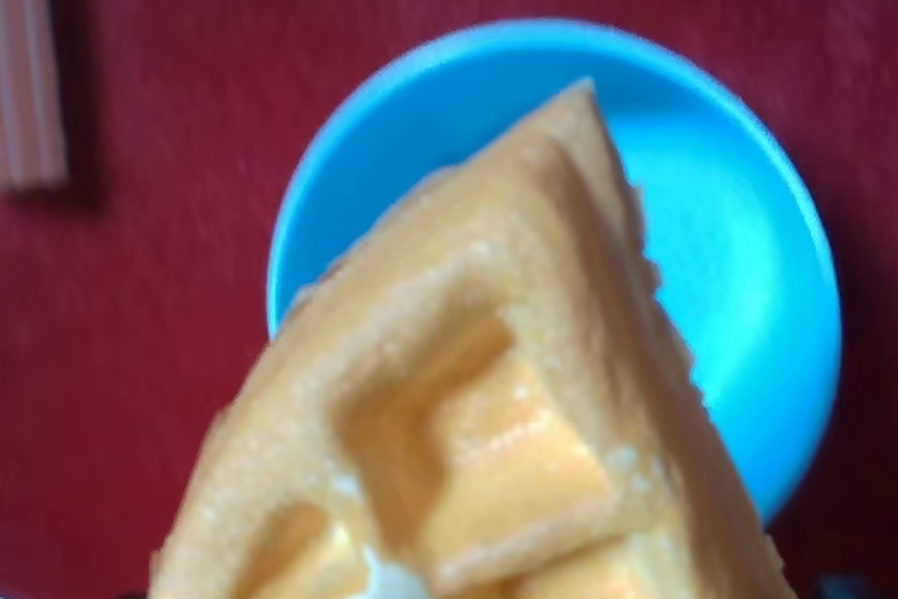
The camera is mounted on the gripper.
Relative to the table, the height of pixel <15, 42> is fifteen millimetres.
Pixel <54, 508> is zero millimetres above the table.
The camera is two hundred fifty-three millimetres above the table.
